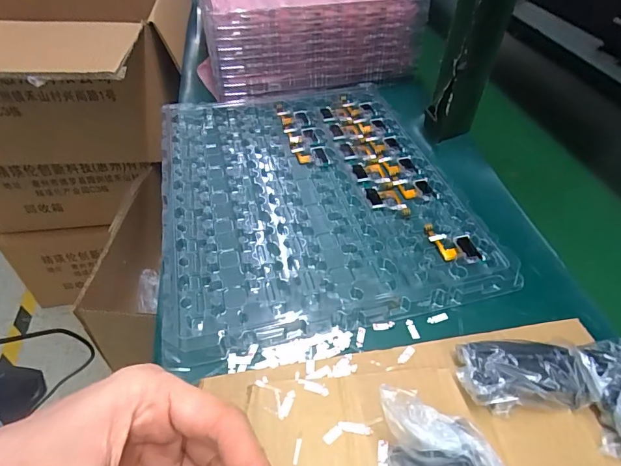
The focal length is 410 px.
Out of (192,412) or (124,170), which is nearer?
(192,412)

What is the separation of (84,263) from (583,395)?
1.10 metres

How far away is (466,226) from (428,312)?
111 millimetres

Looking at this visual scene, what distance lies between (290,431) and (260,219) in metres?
0.21

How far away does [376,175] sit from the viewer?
463 mm

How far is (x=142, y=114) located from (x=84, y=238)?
0.47m

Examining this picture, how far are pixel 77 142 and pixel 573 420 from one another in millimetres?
821

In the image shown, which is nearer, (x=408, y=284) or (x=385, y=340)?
(x=385, y=340)

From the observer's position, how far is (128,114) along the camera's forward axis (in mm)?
700

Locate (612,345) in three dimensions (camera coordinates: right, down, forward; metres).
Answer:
(0.210, 0.079, 0.283)

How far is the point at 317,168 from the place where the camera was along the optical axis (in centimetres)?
47.3

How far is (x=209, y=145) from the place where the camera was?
1.639ft

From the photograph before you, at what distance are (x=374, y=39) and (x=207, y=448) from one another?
569 millimetres

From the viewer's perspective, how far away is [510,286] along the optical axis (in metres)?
0.35

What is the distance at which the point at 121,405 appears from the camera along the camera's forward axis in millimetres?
164

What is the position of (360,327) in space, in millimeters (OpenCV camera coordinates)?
(40, 75, 327)

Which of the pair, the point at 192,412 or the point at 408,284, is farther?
the point at 408,284

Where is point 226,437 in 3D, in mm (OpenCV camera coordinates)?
(-33, 81, 162)

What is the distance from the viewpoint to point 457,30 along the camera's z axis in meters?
0.44

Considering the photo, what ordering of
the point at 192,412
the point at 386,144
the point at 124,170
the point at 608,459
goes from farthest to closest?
1. the point at 124,170
2. the point at 386,144
3. the point at 608,459
4. the point at 192,412

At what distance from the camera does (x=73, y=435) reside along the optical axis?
153mm

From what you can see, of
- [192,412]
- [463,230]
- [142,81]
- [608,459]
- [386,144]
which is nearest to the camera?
[192,412]

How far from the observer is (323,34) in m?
0.56
